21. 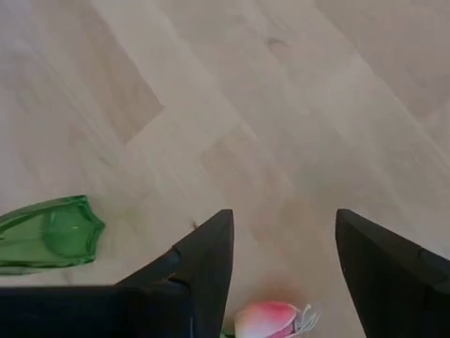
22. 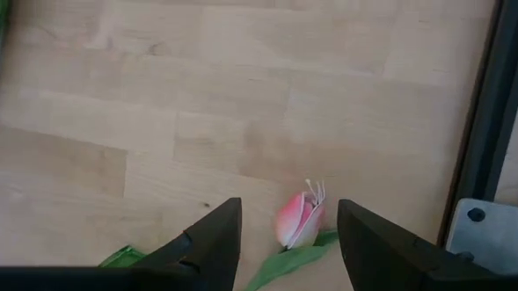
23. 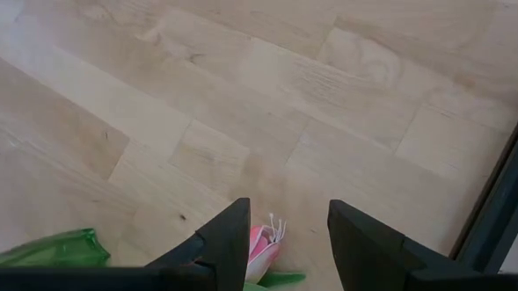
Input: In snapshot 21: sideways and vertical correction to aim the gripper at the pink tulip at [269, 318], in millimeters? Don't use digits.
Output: Two millimetres to the left, one hundred five millimetres down.
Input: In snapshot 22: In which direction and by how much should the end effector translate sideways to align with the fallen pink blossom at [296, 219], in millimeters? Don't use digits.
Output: Fourteen millimetres to the right.
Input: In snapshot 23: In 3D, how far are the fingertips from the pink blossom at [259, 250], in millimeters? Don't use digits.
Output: One hundred seven millimetres.
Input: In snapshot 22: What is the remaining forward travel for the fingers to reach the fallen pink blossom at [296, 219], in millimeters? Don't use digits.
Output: Eighty-nine millimetres.
